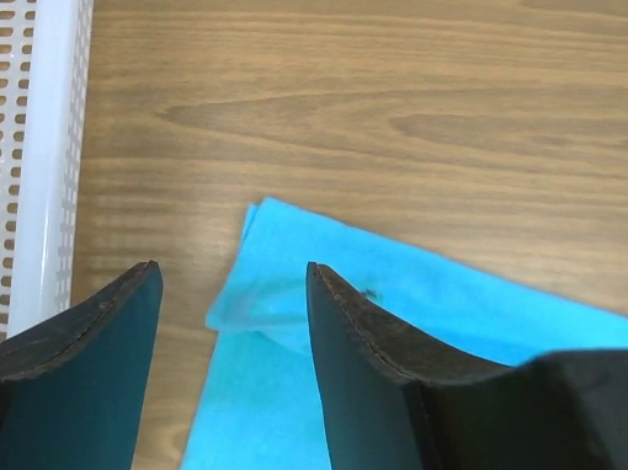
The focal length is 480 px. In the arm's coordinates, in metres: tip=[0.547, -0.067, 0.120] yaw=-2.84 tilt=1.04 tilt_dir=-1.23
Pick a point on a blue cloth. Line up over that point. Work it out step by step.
Blue cloth: at (256, 447)
Spot straight below the gripper: (250, 279)
Gap right in the image ≈ 0.003 m
Gap up in the image ≈ -0.082 m
Image right, in the arm's axes = (cos(yaw), sin(yaw)) = (cos(-2.84), sin(-2.84)) = (-0.955, -0.297)
Image up, in the arm's axes = (-sin(yaw), cos(yaw)) = (0.297, -0.955)
Move = gap right × image right + gap up × image up = 0.003 × (-0.955, -0.297) + (-0.082) × (0.297, -0.955) = (-0.027, 0.077) m
New position = tip + move = (0.547, -0.067) + (-0.027, 0.077) = (0.520, 0.010) m
Length of the move = √((-0.027)² + 0.077²) = 0.082 m
Lined up before moving (within 0.02 m)? 0.082 ≥ 0.02, so no
